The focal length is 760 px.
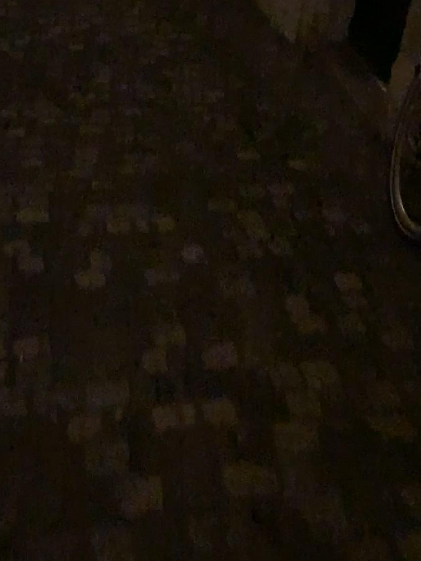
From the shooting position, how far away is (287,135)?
3.15 metres

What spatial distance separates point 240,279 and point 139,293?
0.98ft

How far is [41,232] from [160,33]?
7.78 ft

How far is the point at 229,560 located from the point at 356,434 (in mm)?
446

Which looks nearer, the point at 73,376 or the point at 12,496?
the point at 12,496

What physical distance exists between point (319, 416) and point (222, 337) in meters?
0.34

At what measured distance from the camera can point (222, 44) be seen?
4205 mm

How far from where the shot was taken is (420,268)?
2300 mm

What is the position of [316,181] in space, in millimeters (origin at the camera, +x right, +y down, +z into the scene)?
(379, -355, 2757)

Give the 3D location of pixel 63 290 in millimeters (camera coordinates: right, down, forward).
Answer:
(-397, 26, 2044)

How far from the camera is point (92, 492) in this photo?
1488 millimetres

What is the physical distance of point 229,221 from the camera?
245 cm

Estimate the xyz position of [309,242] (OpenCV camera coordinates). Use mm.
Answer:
(301, -114, 2347)

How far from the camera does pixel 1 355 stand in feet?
5.88

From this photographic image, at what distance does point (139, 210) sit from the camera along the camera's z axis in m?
2.47

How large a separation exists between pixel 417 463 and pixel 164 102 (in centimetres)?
219

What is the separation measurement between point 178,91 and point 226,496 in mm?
2372

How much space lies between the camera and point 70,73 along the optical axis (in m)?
3.59

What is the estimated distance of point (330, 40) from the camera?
4021 mm
